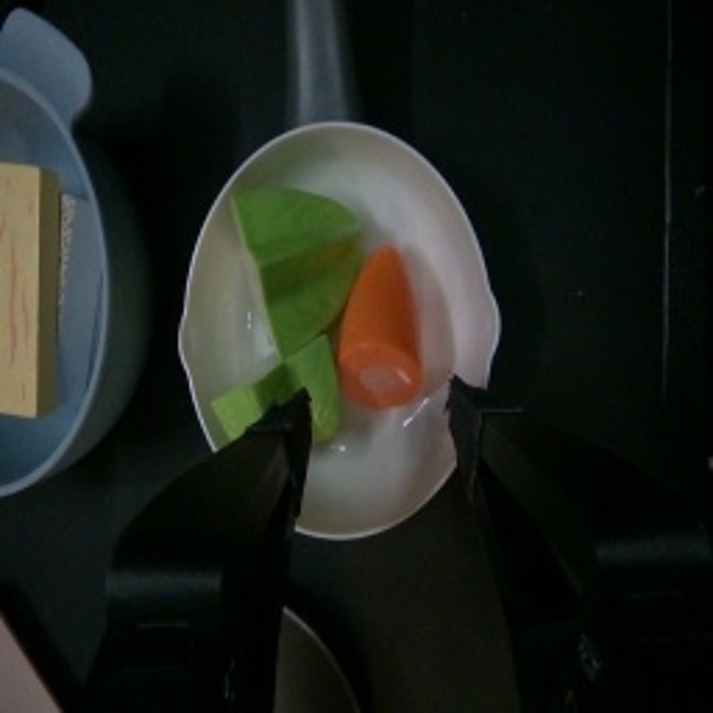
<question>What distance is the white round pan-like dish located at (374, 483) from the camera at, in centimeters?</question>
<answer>Around 17.7 centimeters.</answer>
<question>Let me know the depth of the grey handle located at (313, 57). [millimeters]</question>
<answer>Around 165 millimeters.</answer>
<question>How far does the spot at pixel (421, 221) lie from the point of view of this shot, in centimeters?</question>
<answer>Around 17.3 centimeters.</answer>
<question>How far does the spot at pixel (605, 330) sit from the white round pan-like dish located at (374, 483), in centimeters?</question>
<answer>Around 10.3 centimeters.</answer>
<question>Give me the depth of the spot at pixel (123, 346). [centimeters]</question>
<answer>Around 16.1 centimeters.</answer>
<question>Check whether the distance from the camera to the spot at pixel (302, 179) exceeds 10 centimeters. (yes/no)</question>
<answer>Yes.</answer>
